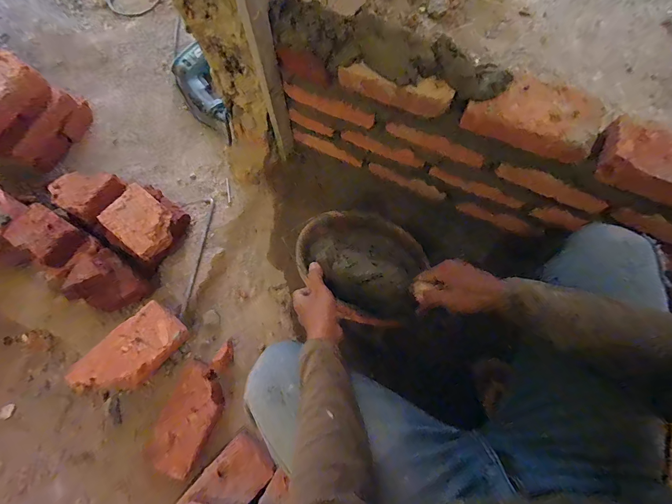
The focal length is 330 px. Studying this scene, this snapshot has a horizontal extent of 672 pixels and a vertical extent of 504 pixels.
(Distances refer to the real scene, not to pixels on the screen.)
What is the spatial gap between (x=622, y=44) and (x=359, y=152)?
77.1 cm

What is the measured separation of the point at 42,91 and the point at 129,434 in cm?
77.4

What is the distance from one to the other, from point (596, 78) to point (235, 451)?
123.1 cm

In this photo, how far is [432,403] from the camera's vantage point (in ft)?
2.28

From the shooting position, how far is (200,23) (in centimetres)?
52.0

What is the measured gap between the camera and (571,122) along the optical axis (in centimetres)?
49.0

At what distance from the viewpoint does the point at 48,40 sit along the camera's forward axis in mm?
913

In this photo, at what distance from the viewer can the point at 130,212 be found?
0.65 m

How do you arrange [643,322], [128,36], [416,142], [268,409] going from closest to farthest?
[643,322]
[268,409]
[416,142]
[128,36]

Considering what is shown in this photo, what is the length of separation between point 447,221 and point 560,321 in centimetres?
41.2

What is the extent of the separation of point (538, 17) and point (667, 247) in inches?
29.10

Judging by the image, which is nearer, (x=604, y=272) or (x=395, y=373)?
(x=604, y=272)

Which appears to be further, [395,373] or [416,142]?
[395,373]

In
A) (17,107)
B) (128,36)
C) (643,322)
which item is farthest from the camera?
(128,36)

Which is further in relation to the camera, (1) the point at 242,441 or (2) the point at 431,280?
(1) the point at 242,441

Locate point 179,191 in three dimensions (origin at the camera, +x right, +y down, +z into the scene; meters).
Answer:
(-0.389, -0.149, 0.809)

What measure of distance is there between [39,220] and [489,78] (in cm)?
87.0

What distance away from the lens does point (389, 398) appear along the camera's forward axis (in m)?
0.48

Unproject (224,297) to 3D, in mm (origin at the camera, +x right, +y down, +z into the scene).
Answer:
(-255, 103, 745)

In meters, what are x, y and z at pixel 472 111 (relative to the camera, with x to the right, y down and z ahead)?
(0.215, -0.220, 0.511)

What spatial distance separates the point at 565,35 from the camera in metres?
0.89

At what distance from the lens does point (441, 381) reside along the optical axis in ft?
2.33

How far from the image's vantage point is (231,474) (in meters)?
0.62
